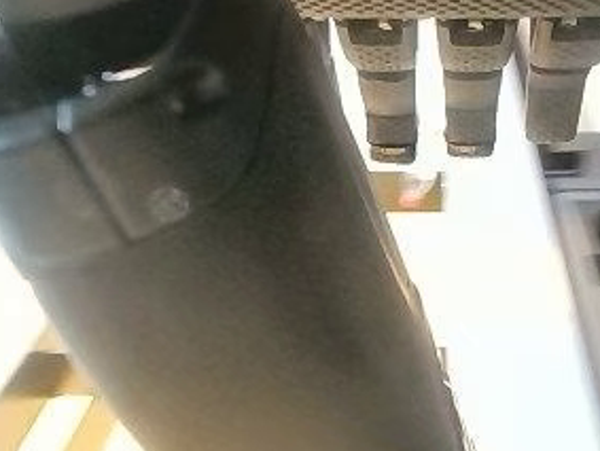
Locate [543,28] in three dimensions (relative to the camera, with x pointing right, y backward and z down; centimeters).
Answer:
(4.3, -11.0, -3.5)

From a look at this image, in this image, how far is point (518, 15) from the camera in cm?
8.5

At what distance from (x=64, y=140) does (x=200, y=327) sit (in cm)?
2.0

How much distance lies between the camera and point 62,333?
0.067 meters

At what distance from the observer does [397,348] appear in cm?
7.1

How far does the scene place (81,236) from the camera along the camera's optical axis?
0.058 metres

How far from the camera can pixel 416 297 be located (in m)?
0.080

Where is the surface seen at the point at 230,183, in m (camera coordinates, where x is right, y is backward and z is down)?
(-0.006, -0.057, -0.004)

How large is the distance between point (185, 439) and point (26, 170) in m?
0.032

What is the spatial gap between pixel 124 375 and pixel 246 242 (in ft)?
0.067

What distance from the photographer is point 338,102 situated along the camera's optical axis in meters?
0.068

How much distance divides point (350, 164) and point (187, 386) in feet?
0.092

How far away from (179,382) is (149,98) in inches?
1.11

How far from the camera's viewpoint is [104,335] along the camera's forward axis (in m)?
0.064

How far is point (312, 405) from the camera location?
6.7 cm

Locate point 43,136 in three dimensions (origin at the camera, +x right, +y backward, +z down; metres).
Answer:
(-0.020, -0.055, -0.007)

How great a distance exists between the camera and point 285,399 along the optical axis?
0.067 m

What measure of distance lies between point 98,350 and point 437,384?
40mm
